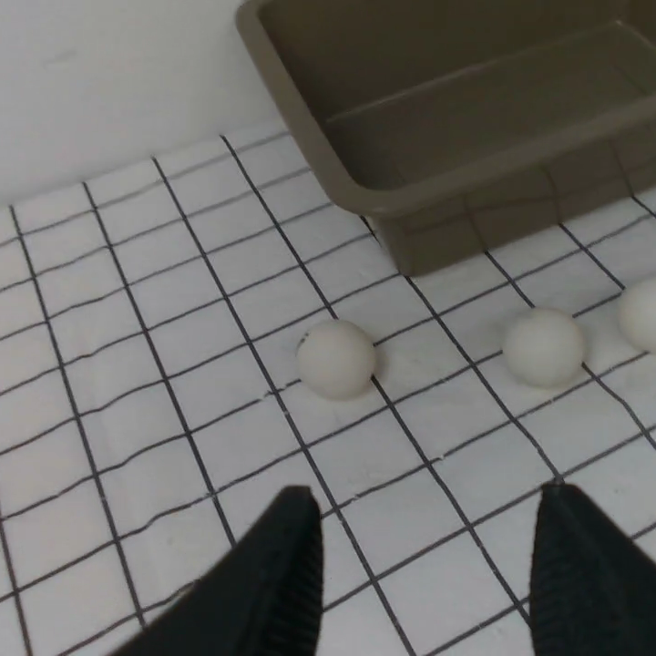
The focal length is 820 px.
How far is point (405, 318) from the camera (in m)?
0.447
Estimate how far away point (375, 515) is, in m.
0.376
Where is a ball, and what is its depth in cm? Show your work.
Position in the image: (544, 347)
Opposite edges: (505, 335), (582, 360)
Size in the image = sqrt((582 - 505)^2 + (360 - 335)^2) = 81 px
True size: about 3.9 cm
Depth = focal length * true size / size in the image = 820 * 3.9 / 81 = 39.5 cm
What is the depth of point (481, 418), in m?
0.402
